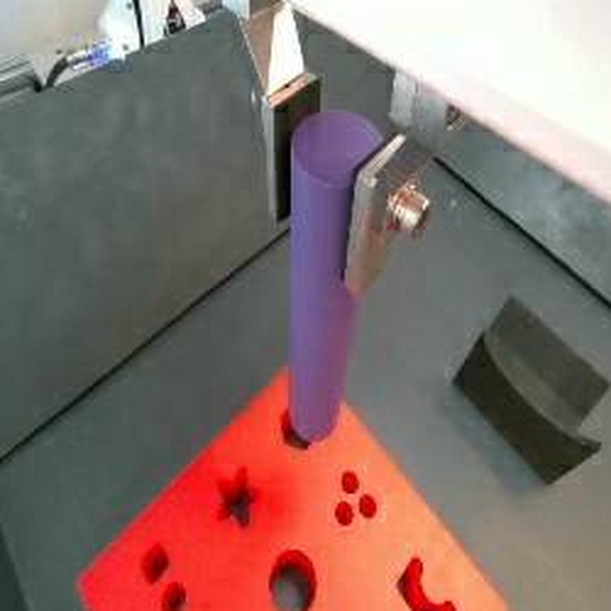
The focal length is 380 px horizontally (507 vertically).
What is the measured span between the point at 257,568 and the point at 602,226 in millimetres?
500

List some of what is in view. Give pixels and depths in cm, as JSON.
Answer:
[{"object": "long smooth purple cylinder peg", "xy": [321, 292], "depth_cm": 16.1}, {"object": "red block", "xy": [216, 521], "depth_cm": 29.8}]

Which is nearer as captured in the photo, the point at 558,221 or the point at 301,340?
the point at 301,340

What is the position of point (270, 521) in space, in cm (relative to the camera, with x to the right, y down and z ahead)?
(-2.8, 12.9, 30.1)

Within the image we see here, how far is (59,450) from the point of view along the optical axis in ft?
1.19

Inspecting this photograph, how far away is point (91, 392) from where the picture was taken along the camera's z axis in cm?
39.1

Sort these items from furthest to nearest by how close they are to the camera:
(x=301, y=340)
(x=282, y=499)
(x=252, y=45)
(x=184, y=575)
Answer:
(x=282, y=499) > (x=184, y=575) > (x=301, y=340) > (x=252, y=45)

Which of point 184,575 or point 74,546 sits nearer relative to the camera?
point 184,575

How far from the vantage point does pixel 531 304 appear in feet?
1.61

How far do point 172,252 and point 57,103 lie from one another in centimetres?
14.8

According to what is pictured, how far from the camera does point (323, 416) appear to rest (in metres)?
0.23

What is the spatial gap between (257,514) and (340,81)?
1.412 feet

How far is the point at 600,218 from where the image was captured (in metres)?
0.48

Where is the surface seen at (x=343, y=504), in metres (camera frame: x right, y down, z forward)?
(0.031, 0.123, 0.314)

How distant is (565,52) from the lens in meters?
0.06

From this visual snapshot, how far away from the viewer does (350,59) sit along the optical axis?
0.53 meters

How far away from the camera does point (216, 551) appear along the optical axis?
28.8 cm

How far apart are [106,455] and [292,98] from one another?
336 millimetres
